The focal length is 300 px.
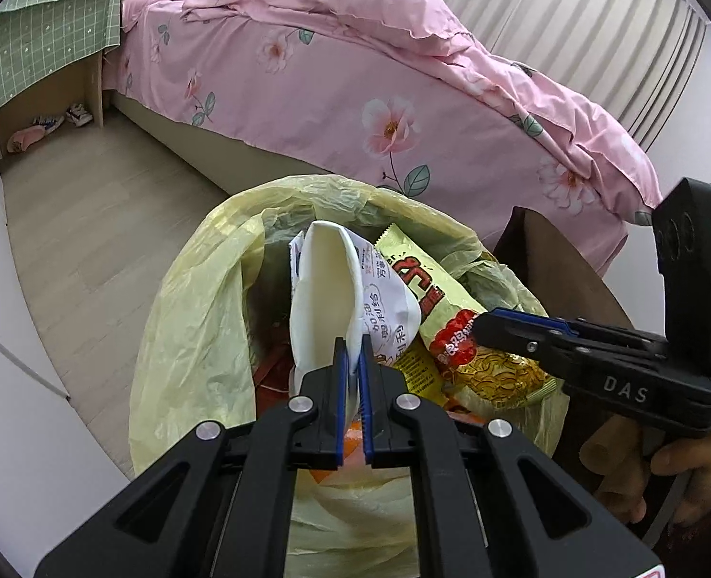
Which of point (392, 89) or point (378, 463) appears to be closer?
point (378, 463)

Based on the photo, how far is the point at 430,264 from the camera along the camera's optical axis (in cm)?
19.1

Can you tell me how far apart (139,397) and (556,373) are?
165 millimetres

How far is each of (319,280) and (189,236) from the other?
0.739 meters

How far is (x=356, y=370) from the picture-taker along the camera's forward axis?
107 mm

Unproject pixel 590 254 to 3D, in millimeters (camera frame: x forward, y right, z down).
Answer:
(389, 411, -54)

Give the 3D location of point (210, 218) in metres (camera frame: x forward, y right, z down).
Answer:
(0.126, -0.070, -0.033)

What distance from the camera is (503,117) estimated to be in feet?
1.164

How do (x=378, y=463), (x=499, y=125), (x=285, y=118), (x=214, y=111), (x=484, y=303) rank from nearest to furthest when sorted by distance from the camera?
(x=378, y=463)
(x=484, y=303)
(x=499, y=125)
(x=285, y=118)
(x=214, y=111)

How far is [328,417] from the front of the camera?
76 mm

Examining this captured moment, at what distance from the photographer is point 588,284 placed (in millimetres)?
273

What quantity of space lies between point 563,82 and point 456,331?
224.5 cm

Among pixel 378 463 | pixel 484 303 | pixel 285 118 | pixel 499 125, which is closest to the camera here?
pixel 378 463

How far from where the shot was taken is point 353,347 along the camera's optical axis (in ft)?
0.363

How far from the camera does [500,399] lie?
150mm

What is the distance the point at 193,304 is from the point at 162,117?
1021 millimetres

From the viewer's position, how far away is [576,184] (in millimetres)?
352

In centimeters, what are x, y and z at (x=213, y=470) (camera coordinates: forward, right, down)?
(5.4, -3.3, 4.3)

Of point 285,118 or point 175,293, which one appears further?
point 285,118

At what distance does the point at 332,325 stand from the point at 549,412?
141 millimetres

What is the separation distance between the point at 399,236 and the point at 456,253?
0.156ft

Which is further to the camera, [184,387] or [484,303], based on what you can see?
[484,303]

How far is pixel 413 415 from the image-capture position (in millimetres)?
73
